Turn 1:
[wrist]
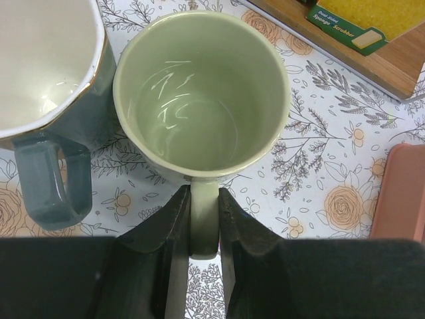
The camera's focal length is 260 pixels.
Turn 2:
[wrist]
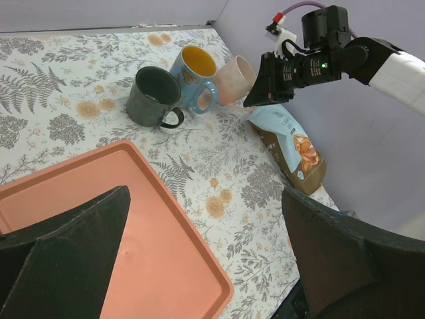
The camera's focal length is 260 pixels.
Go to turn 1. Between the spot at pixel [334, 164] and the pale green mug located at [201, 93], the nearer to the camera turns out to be the pale green mug located at [201, 93].
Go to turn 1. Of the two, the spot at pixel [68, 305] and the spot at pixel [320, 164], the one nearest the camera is the spot at pixel [68, 305].
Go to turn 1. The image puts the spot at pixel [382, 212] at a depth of 23.3 cm.
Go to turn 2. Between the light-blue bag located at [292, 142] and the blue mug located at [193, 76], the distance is 31.3 cm.
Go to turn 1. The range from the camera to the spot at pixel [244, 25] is 13.4 cm.
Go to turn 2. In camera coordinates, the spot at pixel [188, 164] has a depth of 55.4 cm.
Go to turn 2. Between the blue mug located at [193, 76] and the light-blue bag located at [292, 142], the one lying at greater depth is the light-blue bag.
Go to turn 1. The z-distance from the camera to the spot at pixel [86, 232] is 19.2 cm.
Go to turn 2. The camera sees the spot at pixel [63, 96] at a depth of 47.8 cm.
